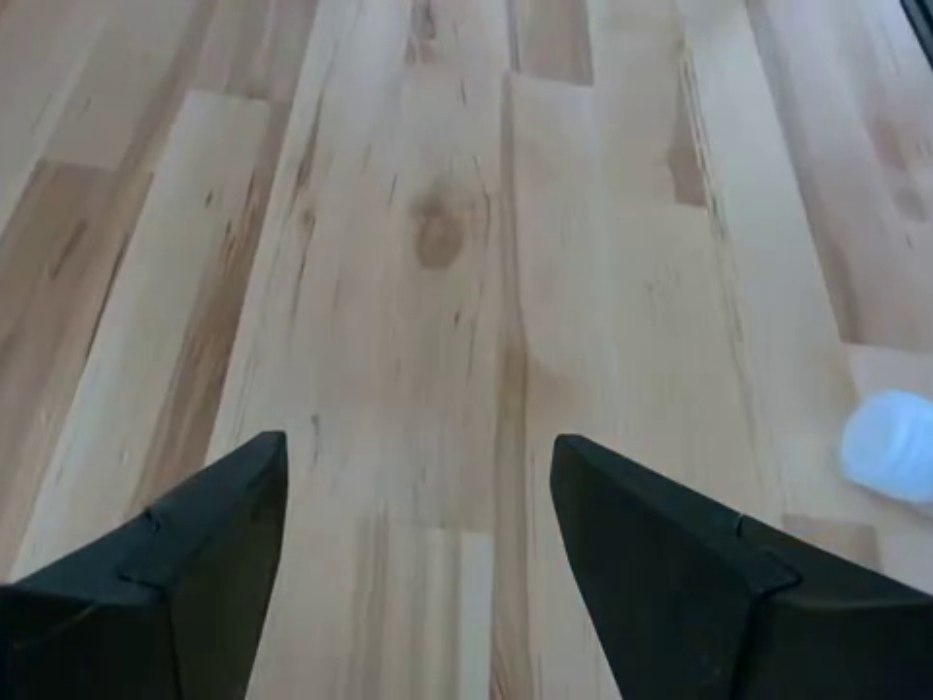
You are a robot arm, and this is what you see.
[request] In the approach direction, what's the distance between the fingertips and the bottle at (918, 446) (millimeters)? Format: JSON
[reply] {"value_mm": 70}
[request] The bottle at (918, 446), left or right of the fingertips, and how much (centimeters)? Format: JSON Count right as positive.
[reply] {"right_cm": 15.2}
